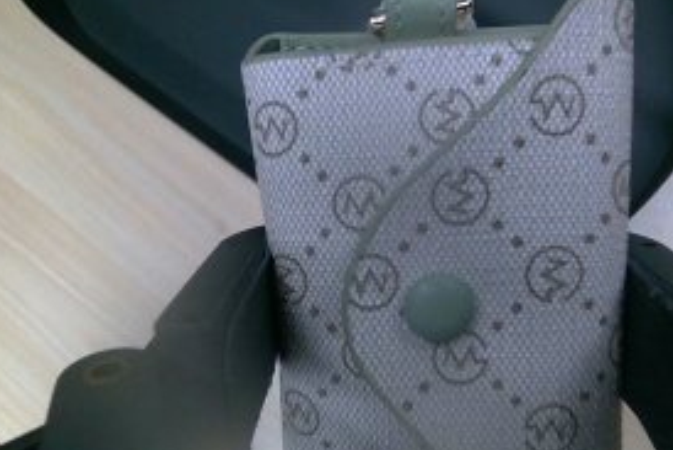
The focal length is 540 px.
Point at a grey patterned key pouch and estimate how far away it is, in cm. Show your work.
Location: (440, 131)
Opposite edges: (273, 254), (625, 254)
Span in pixels = 625 − 273 = 352 px
Real span ≈ 5.4 cm
Distance = focal length × real span / span in pixels = 540 × 5.4 / 352 = 8.3 cm
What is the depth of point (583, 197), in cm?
7.6
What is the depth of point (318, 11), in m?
0.210
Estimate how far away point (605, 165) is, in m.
0.076
